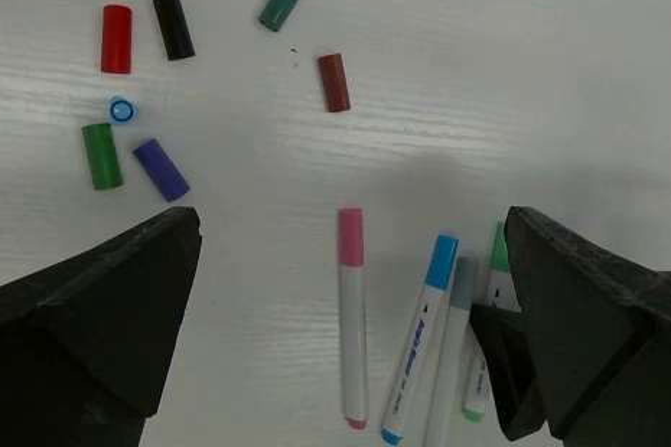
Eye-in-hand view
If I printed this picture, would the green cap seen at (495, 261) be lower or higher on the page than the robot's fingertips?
Lower.
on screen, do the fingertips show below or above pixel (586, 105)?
Below.
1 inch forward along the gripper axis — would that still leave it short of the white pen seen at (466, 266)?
Yes.
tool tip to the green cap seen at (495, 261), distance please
Around 8.6 inches.
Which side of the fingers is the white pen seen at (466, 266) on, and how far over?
2.4 inches to the right.
